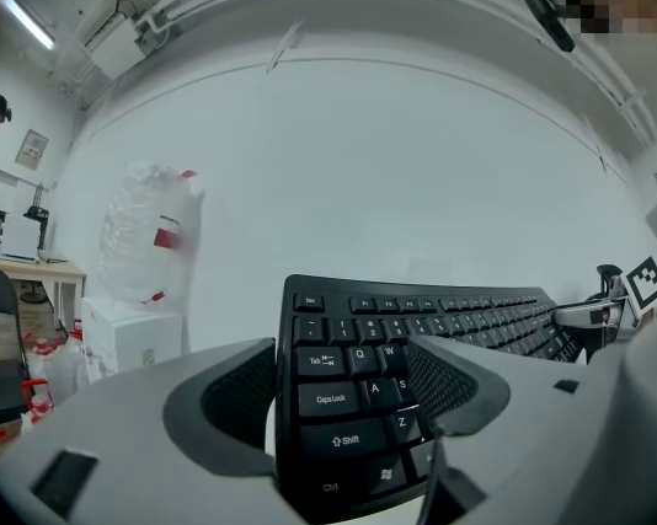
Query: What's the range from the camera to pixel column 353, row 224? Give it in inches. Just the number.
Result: 23.3
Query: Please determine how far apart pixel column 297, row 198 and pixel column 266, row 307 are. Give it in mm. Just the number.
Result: 385
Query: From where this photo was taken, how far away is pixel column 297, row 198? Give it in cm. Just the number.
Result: 62.3
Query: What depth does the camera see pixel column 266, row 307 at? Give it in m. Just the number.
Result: 0.604
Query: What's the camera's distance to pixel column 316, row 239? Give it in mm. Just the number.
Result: 604
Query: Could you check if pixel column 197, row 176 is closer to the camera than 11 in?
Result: No
